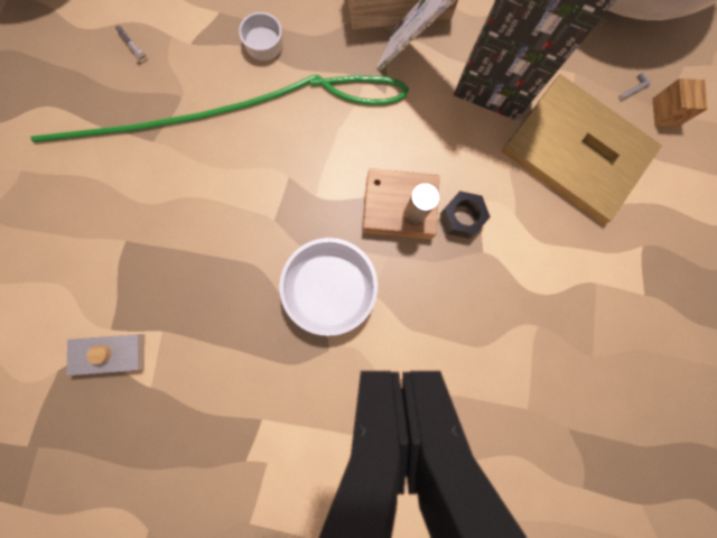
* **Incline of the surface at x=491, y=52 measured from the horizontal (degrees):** 90 deg
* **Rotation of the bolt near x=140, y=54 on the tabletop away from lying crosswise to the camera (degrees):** 51 deg
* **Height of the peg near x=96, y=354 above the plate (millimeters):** 9 mm
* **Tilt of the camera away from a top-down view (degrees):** 9 deg
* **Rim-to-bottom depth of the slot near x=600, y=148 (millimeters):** 13 mm
